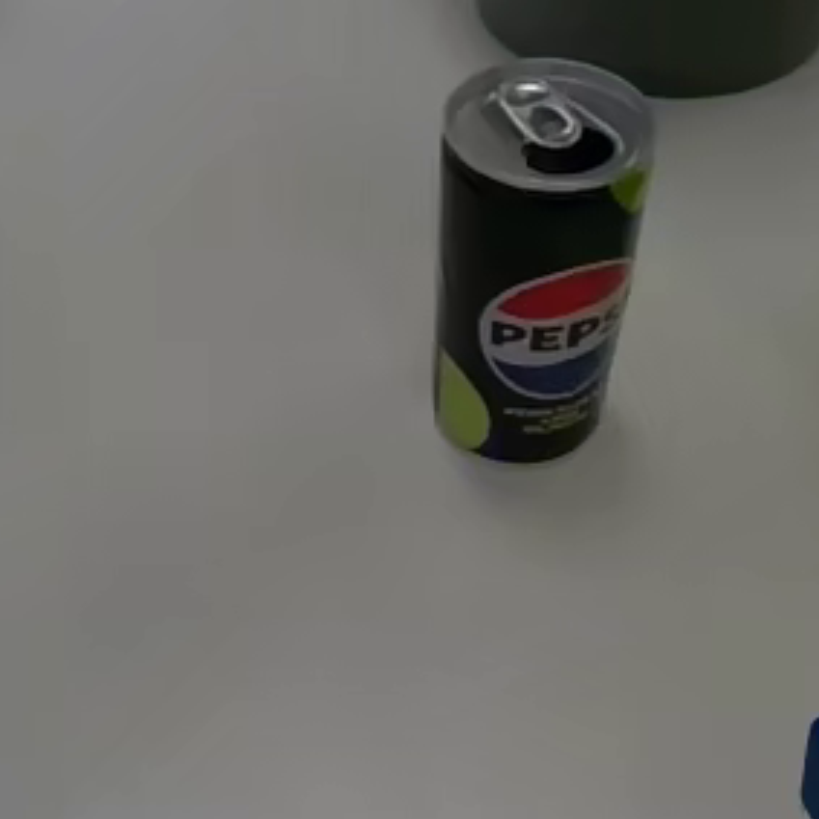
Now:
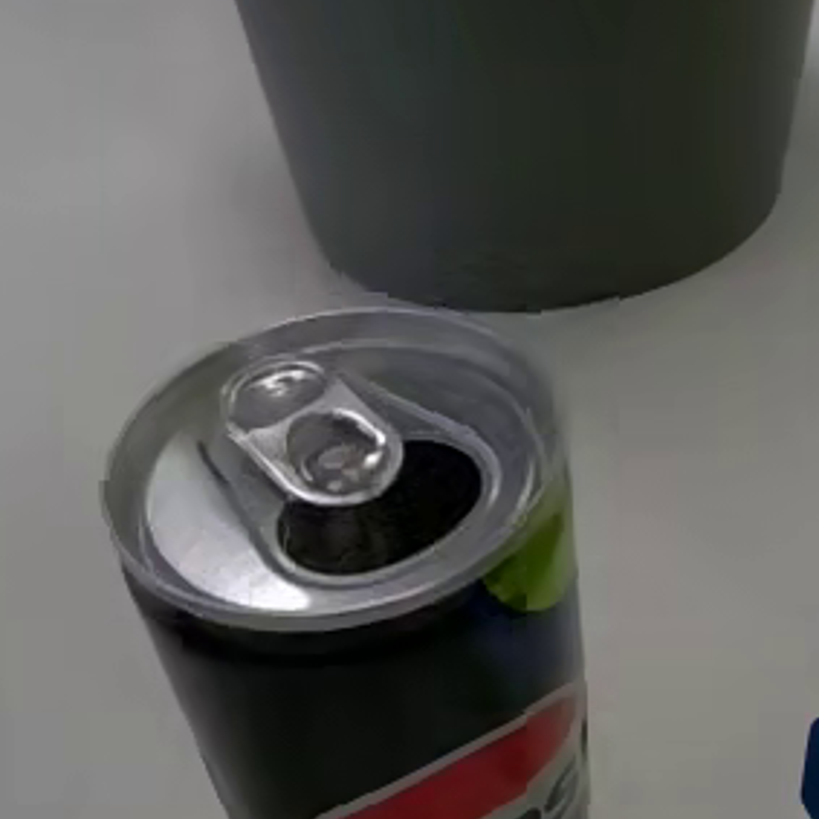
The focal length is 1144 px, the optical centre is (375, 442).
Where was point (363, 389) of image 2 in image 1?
[565, 100]
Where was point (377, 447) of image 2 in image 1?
[569, 126]
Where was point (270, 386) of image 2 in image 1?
[523, 89]
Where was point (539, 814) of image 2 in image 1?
[599, 321]
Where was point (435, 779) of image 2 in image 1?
[562, 281]
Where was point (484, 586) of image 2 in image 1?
[609, 189]
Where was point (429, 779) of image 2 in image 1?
[560, 280]
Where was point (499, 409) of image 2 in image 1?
[626, 120]
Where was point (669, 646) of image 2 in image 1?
[670, 308]
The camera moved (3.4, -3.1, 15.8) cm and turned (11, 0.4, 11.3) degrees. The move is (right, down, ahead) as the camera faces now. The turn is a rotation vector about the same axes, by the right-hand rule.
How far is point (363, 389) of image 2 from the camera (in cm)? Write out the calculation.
Same point in image 1: (565, 100)
Lens distortion: small
Corrected for the turn = (565, 100) rotated by (-11, -0.4, -11.3) degrees = (503, 300)
Shift in x = 503 - 363 = 140 px
Pixels from centre = 503 - 375 = 128 px
Depth = (focal length * move right - pixels from centre * move ahead) / shift = (1144 * 3.4 - 128 * 15.8) / 140 = (3889.6 - 2022.4) / 140 = 1867.2 / 140 = 13.3 cm
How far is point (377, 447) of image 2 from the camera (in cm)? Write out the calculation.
Same point in image 1: (569, 126)
Lens distortion: small
Corrected for the turn = (569, 126) rotated by (-11, -0.4, -11.3) degrees = (512, 322)
Shift in x = 512 - 377 = 135 px
Pixels from centre = 512 - 375 = 137 px
Depth = (focal length * move right - pixels from centre * move ahead) / shift = (1144 * 3.4 - 137 * 15.8) / 135 = (3889.6 - 2164.6) / 135 = 1725 / 135 = 12.8 cm
